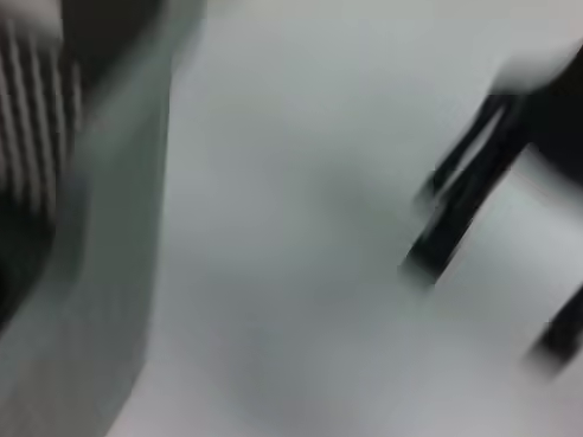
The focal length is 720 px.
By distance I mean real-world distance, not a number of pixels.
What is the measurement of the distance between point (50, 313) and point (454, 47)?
388 millimetres

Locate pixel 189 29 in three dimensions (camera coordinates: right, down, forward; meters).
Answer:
(-0.026, -0.048, 0.183)

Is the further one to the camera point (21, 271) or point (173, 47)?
point (21, 271)

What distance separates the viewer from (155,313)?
356 millimetres

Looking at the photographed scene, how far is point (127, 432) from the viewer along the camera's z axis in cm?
32.1

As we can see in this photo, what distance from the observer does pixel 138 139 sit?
18.1 centimetres

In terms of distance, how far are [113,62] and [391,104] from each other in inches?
9.82

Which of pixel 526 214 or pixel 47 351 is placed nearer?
pixel 47 351

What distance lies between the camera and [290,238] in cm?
39.3

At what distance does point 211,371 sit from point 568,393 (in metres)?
0.181

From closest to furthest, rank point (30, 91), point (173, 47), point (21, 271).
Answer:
point (173, 47), point (30, 91), point (21, 271)

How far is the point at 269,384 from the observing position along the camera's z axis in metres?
0.345

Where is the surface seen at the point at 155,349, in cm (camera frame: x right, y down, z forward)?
(-6.5, 6.3, 34.5)

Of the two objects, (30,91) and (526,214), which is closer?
(30,91)

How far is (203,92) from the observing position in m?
0.441

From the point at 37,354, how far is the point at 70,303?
0.014m

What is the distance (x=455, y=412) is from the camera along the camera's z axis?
35.4cm

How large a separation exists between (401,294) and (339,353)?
5.1 cm

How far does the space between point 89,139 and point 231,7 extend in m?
0.346

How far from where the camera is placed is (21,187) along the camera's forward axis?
33.3 centimetres

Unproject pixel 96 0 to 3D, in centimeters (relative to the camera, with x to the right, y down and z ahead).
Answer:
(-6.1, -6.8, 22.8)

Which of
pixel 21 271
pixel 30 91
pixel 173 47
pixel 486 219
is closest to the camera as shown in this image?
pixel 173 47

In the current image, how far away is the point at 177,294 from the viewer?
1.193 feet
